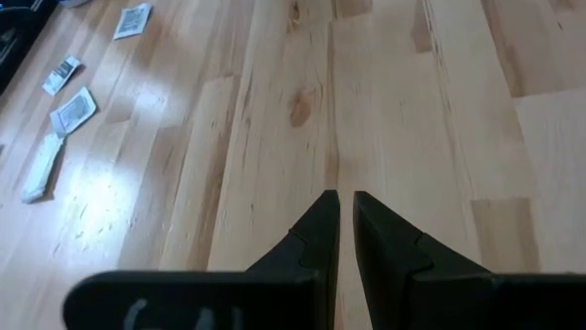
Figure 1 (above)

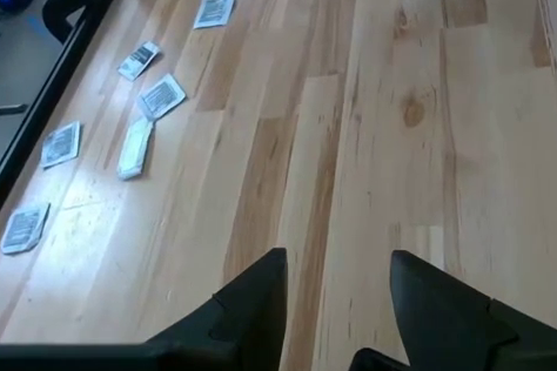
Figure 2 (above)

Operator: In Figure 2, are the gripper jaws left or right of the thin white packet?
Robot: Right
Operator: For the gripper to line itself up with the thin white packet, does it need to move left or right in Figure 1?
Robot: Left
